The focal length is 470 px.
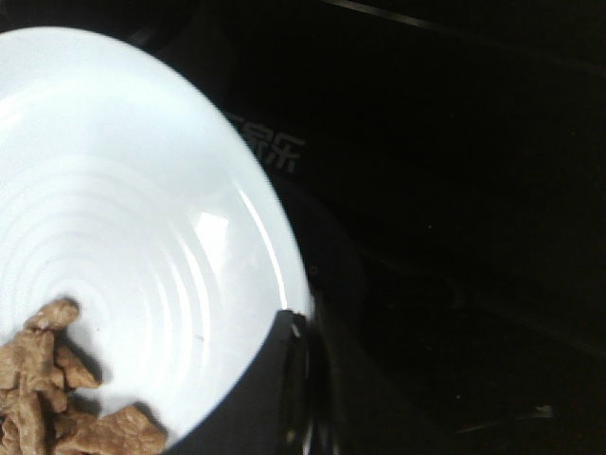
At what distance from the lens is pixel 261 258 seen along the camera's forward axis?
5.17 inches

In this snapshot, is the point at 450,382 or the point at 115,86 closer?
the point at 115,86

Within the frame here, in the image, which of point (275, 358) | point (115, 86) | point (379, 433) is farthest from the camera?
point (115, 86)

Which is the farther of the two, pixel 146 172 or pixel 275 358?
pixel 146 172

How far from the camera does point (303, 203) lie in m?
0.189

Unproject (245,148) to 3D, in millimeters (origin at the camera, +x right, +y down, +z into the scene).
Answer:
(-15, -19, 126)

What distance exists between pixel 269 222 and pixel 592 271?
0.120m

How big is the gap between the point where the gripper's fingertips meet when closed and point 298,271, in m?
0.019

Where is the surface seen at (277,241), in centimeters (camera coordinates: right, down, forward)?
(-0.6, 0.7, 12.6)

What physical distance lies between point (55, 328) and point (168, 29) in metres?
0.142

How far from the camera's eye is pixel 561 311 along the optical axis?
167mm

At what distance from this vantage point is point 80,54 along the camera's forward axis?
0.455ft

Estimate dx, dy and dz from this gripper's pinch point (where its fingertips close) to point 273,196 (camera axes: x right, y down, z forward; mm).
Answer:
(-10, -37, 7)

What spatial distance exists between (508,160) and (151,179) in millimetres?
131

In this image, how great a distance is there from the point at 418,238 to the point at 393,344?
0.137 ft

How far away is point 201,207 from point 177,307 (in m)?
0.035

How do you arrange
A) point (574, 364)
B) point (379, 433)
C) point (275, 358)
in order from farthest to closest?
point (574, 364) > point (275, 358) > point (379, 433)

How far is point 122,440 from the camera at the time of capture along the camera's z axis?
15.2 centimetres

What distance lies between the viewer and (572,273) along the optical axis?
0.168m

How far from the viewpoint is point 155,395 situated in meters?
0.152

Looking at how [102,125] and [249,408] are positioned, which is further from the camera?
[102,125]

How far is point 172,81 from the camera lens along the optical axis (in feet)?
0.431

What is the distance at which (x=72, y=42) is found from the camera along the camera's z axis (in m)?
0.137

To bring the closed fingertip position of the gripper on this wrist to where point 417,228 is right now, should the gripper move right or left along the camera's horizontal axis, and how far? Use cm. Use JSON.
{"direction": "right", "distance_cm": 4.3}

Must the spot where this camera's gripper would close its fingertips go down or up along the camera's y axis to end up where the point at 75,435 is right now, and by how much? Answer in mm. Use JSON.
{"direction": "down", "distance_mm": 40}

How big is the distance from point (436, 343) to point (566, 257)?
0.056m

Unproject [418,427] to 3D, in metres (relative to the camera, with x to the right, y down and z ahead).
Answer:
(0.017, 0.030, 0.066)
